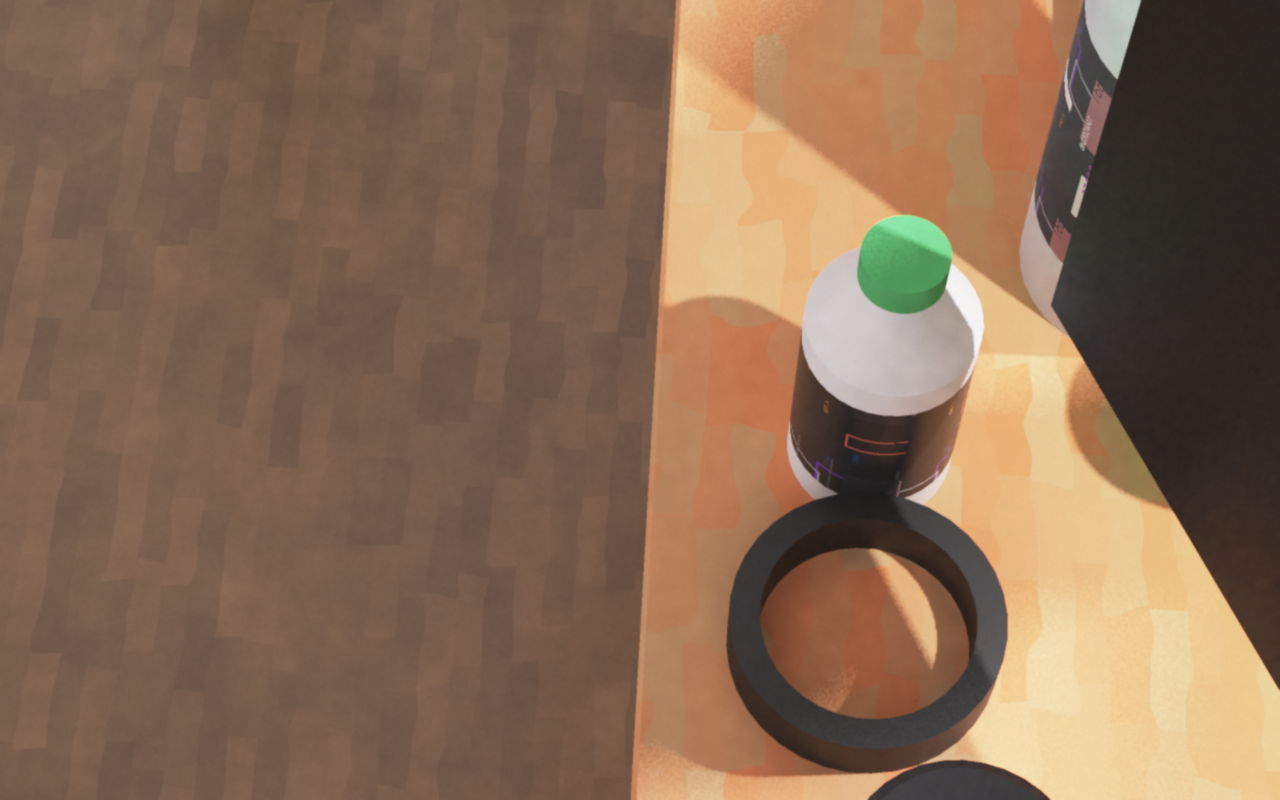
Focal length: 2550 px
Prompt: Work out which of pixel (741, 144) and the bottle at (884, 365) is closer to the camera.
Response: the bottle at (884, 365)

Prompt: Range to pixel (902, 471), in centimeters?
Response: 90.1 centimeters

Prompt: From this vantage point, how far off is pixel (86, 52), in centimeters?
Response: 219.0 centimeters

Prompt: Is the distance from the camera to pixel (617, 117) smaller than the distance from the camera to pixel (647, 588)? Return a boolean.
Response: false

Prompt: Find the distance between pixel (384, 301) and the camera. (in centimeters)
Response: 207.4 centimeters

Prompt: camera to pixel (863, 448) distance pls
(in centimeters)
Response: 88.6 centimeters

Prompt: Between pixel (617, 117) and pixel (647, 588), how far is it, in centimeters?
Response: 128.2 centimeters

